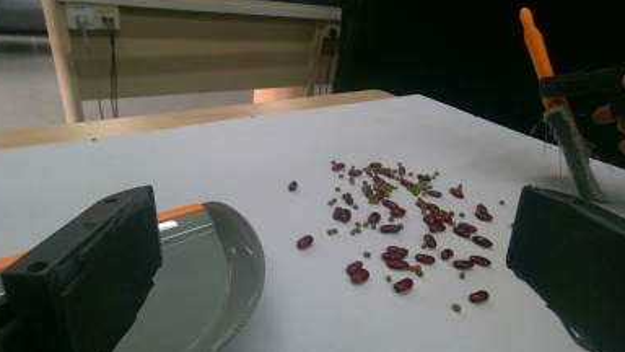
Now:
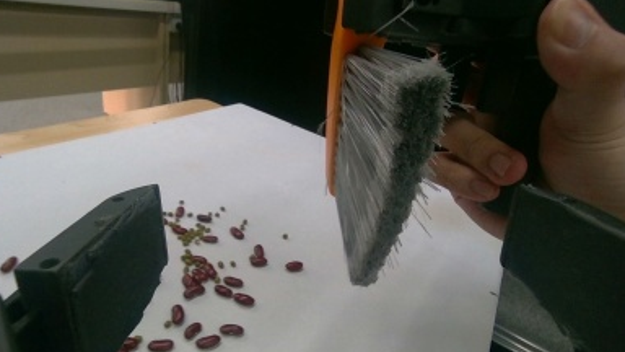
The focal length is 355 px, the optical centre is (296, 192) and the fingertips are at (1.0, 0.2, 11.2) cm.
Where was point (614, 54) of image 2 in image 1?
out of view
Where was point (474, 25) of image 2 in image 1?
out of view
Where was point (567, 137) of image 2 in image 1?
out of view
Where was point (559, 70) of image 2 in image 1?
out of view
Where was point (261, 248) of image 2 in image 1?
[483, 207]
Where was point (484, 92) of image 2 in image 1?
out of view
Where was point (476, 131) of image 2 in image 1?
out of view
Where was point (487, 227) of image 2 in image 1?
out of view
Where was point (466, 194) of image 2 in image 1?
out of view
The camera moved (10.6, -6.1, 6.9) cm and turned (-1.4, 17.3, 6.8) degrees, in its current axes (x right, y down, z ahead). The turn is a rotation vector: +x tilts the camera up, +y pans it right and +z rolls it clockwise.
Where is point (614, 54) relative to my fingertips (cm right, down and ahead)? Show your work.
Same point in image 1: out of view, so can't triangulate
Estimated depth ≈ 11.8 cm
Right of the camera = (x - centre x) · depth / focal length = (614 - 296) · 11.8 / 355 = 10.6 cm
Down from the camera = (y - centre y) · depth / focal length = (54 - 192) · 11.8 / 355 = -4.6 cm
From the fingertips = (right, down, depth) - fingertips = (10.6, -4.6, 11.8) - (1.0, 0.2, 11.2) = (9.6, -4.8, 0.6) cm
Would closing now pinch that exact spot? no
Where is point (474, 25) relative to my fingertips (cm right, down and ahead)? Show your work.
Same point in image 1: out of view, so can't triangulate
Estimated depth ≈ 12.7 cm
Right of the camera = (x - centre x) · depth / focal length = (474 - 296) · 12.7 / 355 = 6.4 cm
Down from the camera = (y - centre y) · depth / focal length = (25 - 192) · 12.7 / 355 = -6.0 cm
From the fingertips = (right, down, depth) - fingertips = (6.4, -6.0, 12.7) - (1.0, 0.2, 11.2) = (5.4, -6.2, 1.5) cm
Would closing now pinch that exact spot? no
